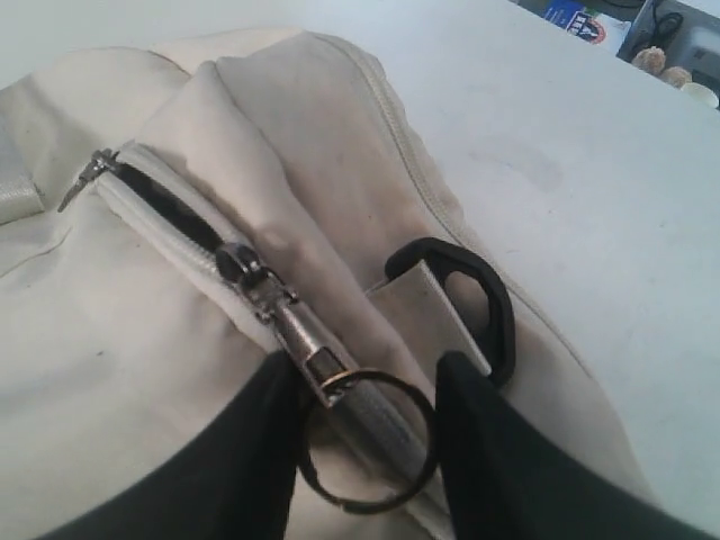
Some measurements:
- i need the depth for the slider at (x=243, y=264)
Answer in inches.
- 4.6 in
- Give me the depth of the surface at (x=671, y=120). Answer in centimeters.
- 39.4 cm
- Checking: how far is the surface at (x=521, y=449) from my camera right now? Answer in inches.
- 3.0 in
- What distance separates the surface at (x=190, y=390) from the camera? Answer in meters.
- 0.116 m
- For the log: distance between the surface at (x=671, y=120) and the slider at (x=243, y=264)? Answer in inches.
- 15.0 in
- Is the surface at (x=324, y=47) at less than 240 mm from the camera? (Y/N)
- Y
